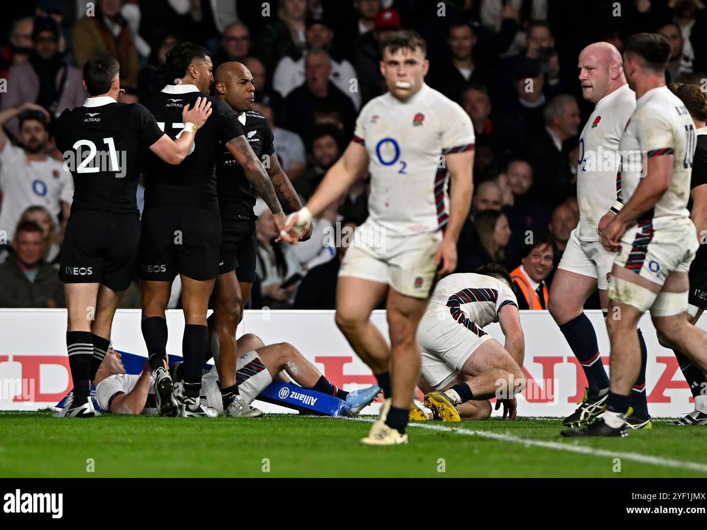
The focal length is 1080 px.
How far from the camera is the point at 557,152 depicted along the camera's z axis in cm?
1232

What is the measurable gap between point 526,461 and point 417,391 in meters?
4.41

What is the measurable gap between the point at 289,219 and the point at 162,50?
759 cm

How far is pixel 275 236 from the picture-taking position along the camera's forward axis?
11.5 meters

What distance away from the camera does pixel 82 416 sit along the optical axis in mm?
7259

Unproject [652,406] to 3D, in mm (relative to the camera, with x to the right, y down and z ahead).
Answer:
(2519, 1191, 9076)

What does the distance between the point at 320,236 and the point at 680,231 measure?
6.38m

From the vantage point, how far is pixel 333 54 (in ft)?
41.3

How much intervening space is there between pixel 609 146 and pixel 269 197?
236 cm

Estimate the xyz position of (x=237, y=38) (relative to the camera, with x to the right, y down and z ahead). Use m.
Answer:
(-1.33, -2.60, 12.35)

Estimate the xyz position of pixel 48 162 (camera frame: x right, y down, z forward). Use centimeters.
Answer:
(-328, -111, 1163)

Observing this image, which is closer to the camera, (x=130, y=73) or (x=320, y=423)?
(x=320, y=423)

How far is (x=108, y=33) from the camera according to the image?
40.5 feet

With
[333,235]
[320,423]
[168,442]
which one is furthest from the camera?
[333,235]

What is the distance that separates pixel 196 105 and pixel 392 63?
8.18 ft

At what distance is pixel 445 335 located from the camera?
7917 millimetres

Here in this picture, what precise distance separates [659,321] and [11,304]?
726cm

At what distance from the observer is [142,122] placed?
287 inches

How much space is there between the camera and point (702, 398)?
7.64 metres

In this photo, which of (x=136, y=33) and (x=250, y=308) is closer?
(x=250, y=308)

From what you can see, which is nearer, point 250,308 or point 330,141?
point 250,308

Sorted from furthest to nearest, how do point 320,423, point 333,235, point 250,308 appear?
1. point 333,235
2. point 250,308
3. point 320,423

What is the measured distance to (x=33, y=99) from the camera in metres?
11.9
